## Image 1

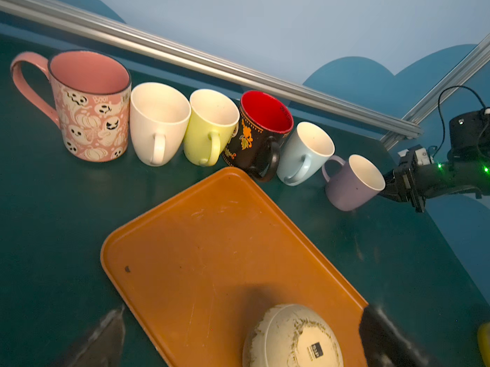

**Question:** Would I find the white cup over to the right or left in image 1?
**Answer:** left

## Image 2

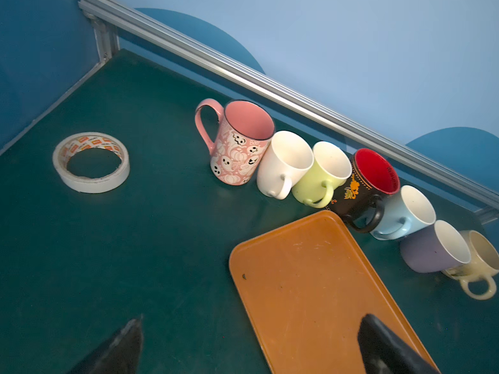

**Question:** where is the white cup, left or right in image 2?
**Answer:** right

